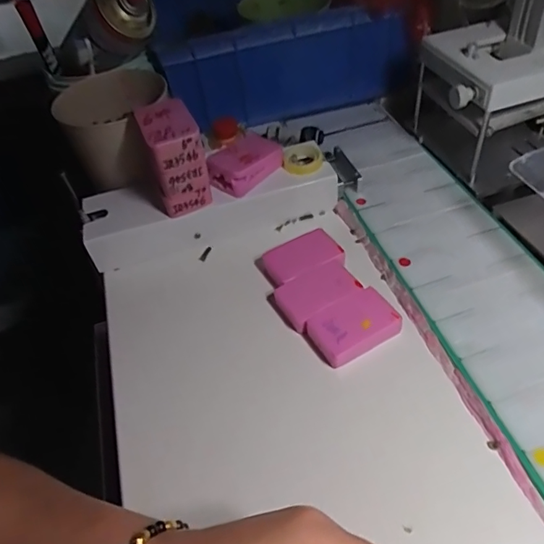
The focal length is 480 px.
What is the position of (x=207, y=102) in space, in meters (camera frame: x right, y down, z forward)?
(-0.091, -0.239, 0.673)

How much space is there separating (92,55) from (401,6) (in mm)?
355

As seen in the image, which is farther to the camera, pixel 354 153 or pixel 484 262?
pixel 354 153

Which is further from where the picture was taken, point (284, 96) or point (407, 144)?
point (284, 96)

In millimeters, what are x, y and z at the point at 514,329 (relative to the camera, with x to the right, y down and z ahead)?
(191, 46, 378)

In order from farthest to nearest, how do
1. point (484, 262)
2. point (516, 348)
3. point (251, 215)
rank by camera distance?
point (251, 215)
point (484, 262)
point (516, 348)

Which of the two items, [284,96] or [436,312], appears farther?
[284,96]

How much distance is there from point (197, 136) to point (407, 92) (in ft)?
1.17

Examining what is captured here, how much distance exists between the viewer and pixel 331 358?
37.4cm

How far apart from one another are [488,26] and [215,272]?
15.48 inches

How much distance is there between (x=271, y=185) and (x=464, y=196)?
198 mm

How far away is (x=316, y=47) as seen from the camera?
1.916ft

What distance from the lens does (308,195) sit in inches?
19.28

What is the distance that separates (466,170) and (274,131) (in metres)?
0.22

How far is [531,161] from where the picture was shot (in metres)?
0.38

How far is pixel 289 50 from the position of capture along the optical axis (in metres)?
0.58

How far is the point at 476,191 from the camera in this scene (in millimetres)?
500

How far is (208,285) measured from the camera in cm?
51.7

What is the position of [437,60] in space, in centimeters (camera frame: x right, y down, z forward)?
(16.1, -20.7, 46.7)

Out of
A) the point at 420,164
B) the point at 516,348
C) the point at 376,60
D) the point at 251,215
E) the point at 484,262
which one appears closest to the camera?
the point at 516,348

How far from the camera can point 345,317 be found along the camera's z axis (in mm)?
393

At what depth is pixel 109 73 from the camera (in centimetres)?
53.1

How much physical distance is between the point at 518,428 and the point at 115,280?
382mm
